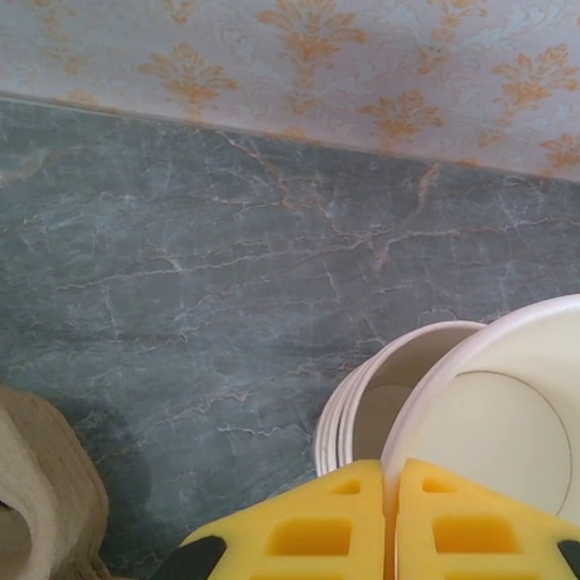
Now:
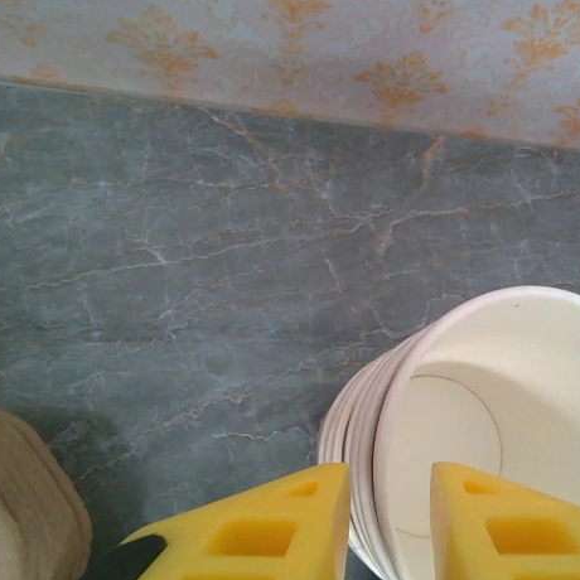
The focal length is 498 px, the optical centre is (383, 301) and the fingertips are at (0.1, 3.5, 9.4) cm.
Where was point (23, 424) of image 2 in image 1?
[52, 408]
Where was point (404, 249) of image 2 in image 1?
[399, 265]
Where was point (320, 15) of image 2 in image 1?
[331, 56]
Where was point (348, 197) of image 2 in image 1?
[350, 217]
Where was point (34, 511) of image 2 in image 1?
[65, 481]
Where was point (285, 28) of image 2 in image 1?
[299, 66]
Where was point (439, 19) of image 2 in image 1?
[436, 63]
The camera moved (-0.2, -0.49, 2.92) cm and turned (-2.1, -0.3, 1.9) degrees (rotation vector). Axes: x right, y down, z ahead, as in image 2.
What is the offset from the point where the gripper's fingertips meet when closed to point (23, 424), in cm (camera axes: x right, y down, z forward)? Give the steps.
Match in image 1: (52, 408)
Lens distortion: small
With the camera's turn undone = (52, 408) rotated by (2.1, 0.3, -1.9) degrees = (62, 399)
Parallax in x = 62 - 23 = 39 px
Pixels from centre = 62 - 383 = -321 px
Depth = (focal length · move right - pixels from centre · move ahead) / parallax = (498 · (-0.2) - (-321) · 2.92) / 39 = (-99.6 - (-937.32)) / 39 = 837.72 / 39 = 21.5 cm
Right of the camera ≈ -15.8 cm
Down from the camera ≈ 5.4 cm
From the fingertips = (right, down, depth) - fingertips = (-15.8, 5.4, 21.5) - (0.1, 3.5, 9.4) = (-15.9, 1.9, 12.1) cm
If I closed now, would that point be between the fingertips? no
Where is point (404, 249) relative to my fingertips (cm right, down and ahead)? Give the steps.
Match in image 1: (399, 265)
Lens distortion: small
With the camera's turn undone = (399, 265) rotated by (2.1, 0.3, -1.9) degrees = (400, 246)
Parallax in x = 400 - 404 = -4 px, too small to triangulate
Depth by eye ≈ 33.2 cm
Right of the camera = (x - centre x) · depth / focal length = (404 - 383) · 33.2 / 498 = 1.4 cm
Down from the camera = (y - centre y) · depth / focal length = (249 - 301) · 33.2 / 498 = -3.5 cm
From the fingertips = (right, down, depth) - fingertips = (1.4, -3.5, 33.2) - (0.1, 3.5, 9.4) = (1.3, -7.0, 23.8) cm
If I closed now, would that point be between the fingertips? no
